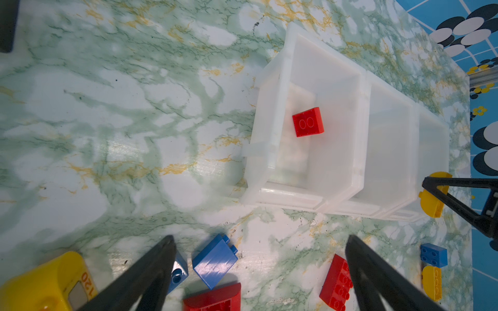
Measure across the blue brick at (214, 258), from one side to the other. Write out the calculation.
True span ≈ 3.6 cm
Edges: (204, 248), (227, 271)
Apparent span = √((227 − 204)² + (271 − 248)²) = 33 px
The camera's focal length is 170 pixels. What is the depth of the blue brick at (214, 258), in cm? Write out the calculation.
Depth = focal length × true span ÷ apparent span = 170 × 3.6 ÷ 33 = 18.5 cm
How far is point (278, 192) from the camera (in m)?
0.195
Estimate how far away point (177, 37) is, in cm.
20.2
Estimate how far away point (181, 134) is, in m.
0.198
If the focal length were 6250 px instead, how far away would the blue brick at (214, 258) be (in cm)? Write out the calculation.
Depth = focal length × true span ÷ apparent span = 6250 × 3.6 ÷ 33 = 681.8 cm
